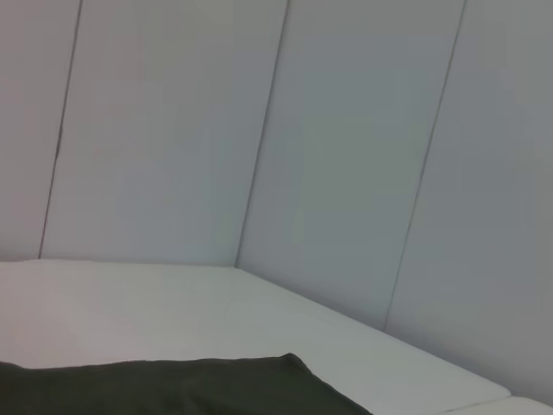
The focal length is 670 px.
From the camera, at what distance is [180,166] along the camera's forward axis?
3.802 feet

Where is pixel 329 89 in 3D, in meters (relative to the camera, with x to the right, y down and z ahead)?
(0.093, -0.209, 1.183)

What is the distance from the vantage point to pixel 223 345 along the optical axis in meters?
0.79

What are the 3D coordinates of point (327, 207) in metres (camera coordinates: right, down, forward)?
(0.090, 0.000, 1.166)

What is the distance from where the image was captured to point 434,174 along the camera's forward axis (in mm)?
1039

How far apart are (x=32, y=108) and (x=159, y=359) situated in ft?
1.50

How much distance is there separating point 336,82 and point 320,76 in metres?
0.04

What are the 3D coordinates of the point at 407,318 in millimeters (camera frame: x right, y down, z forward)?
(208, 176, 1047)

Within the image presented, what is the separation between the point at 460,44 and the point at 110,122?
1.810 ft

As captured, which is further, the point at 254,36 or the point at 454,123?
the point at 254,36

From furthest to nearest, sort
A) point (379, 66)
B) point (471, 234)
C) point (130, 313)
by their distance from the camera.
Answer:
1. point (379, 66)
2. point (471, 234)
3. point (130, 313)

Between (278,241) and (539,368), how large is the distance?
511mm

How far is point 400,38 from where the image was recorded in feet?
3.60

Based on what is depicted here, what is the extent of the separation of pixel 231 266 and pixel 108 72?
17.45 inches

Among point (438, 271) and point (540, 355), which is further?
point (438, 271)

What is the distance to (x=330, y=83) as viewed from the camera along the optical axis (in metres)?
1.18

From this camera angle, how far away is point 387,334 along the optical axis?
3.503 feet

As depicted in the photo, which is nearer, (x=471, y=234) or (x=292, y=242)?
(x=471, y=234)

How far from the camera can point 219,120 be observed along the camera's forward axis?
119.8 centimetres

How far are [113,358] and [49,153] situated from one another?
0.43m

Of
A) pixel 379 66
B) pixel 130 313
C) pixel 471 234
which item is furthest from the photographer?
pixel 379 66

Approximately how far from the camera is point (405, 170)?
107.4 centimetres

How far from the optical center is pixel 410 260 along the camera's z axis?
105.4 cm
